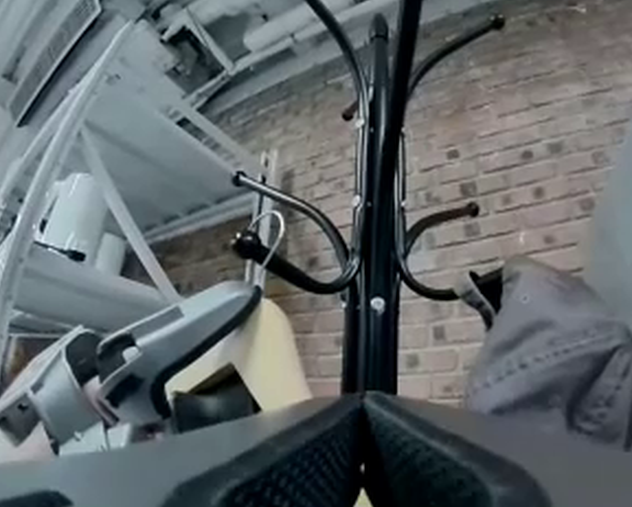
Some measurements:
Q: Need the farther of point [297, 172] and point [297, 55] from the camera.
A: point [297, 55]
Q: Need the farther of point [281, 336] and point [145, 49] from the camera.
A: point [145, 49]
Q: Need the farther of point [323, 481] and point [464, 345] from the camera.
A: point [464, 345]
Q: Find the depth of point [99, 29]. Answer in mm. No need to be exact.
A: approximately 1232 millimetres
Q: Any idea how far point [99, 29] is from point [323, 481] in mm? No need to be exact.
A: approximately 1864 millimetres
